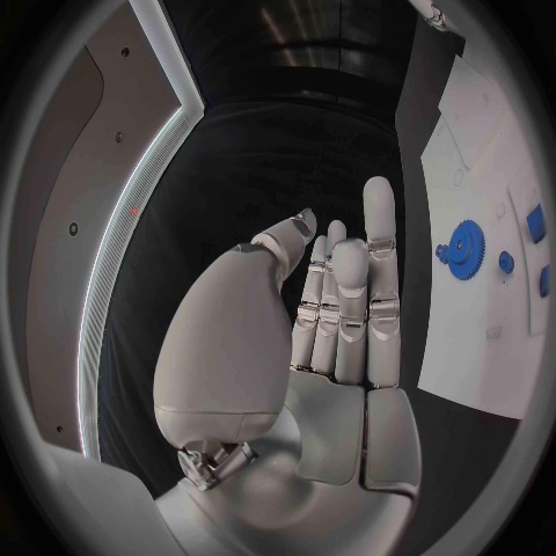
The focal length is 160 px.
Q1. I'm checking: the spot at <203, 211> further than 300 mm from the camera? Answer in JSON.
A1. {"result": true}

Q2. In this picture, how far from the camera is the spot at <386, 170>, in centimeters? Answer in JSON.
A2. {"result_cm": 43.4}

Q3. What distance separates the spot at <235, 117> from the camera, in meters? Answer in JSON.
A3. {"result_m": 0.756}

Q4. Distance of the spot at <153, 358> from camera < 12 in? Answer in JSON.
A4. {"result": false}

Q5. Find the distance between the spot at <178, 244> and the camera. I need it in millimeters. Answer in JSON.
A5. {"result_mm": 611}

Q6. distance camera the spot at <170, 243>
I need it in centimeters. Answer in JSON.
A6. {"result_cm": 62.9}

